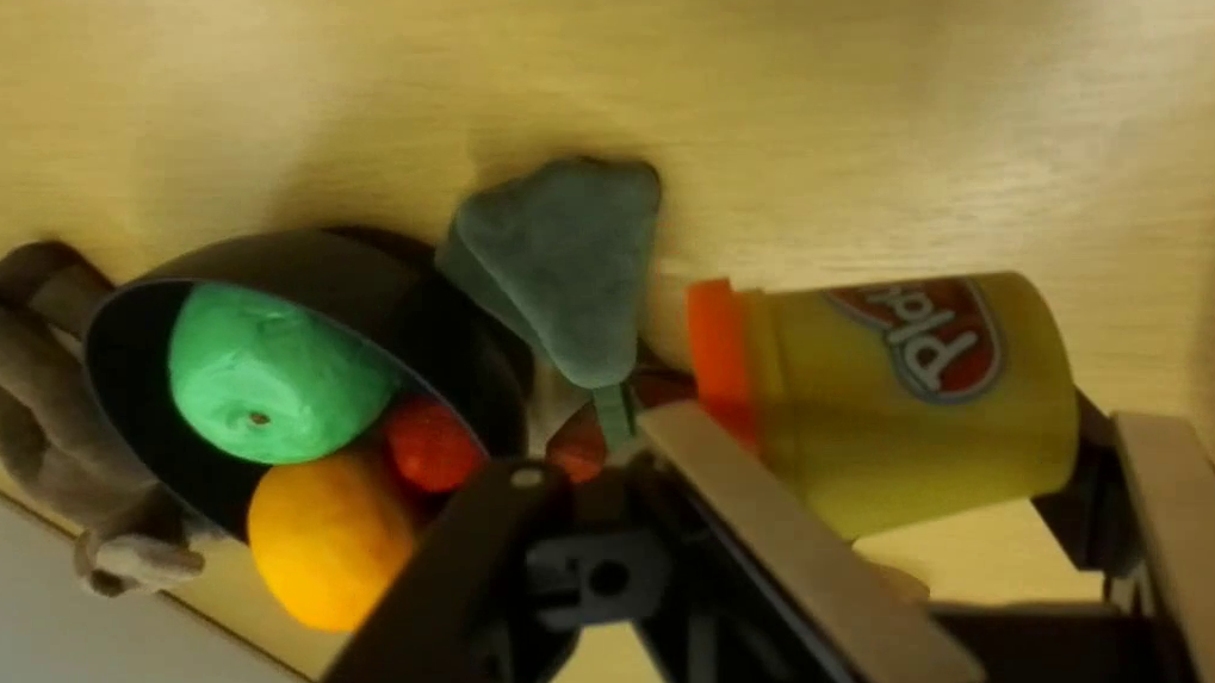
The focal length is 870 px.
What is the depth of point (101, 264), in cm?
40.5
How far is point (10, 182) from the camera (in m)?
0.385
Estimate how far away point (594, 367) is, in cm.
29.7
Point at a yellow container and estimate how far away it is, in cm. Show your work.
Pixel: (894, 393)
Edge pixels: (880, 285), (886, 528)
Size in the image = sqrt((886 - 880)^2 + (528 - 285)^2) = 243 px
Actual size: about 3.9 cm
Distance from the camera = focal length * actual size / size in the image = 870 * 3.9 / 243 = 14.0 cm
